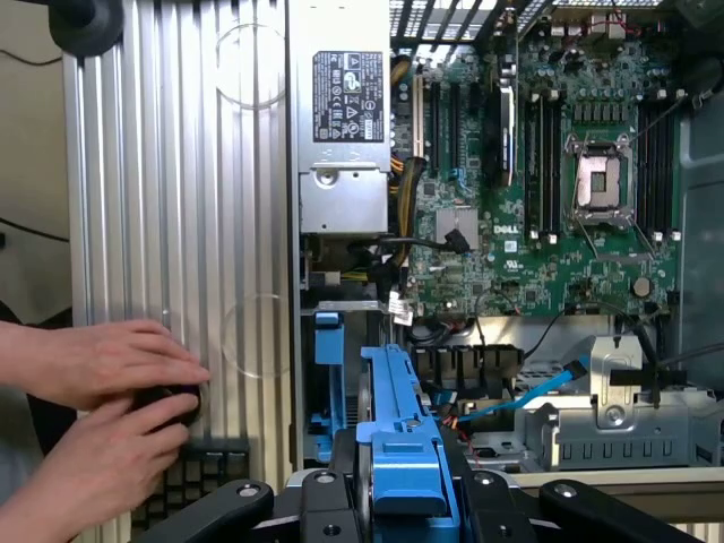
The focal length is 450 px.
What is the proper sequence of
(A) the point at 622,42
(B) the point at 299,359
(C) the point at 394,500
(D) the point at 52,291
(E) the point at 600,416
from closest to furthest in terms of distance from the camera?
(C) the point at 394,500, (B) the point at 299,359, (E) the point at 600,416, (A) the point at 622,42, (D) the point at 52,291

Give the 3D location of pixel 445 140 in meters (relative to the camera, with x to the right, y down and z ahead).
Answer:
(0.088, -0.143, 0.468)

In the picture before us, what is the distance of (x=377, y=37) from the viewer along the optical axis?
315 mm

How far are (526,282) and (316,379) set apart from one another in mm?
255

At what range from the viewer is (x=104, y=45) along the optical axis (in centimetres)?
46.9

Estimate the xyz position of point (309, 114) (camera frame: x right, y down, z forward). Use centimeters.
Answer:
(-3.7, -11.5, 31.5)

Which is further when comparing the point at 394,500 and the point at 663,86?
the point at 663,86

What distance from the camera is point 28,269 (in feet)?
4.41

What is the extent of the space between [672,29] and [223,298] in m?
0.56

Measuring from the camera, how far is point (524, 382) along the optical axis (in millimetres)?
450

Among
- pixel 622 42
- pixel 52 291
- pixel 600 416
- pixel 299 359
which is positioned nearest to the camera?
pixel 299 359

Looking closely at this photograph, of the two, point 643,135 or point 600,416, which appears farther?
point 643,135

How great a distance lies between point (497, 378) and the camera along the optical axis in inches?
15.98

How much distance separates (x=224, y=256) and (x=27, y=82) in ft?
4.35

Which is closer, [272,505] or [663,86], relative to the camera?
[272,505]

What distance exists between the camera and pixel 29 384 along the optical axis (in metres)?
0.40

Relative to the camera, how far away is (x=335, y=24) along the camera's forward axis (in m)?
0.31

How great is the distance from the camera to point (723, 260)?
1.406 ft

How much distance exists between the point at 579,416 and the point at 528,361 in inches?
3.96

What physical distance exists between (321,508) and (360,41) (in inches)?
12.27

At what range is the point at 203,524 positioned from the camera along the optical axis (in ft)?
0.28

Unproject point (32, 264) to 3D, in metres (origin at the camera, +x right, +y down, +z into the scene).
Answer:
(-1.004, -0.038, 1.343)

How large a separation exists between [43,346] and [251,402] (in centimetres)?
20.8
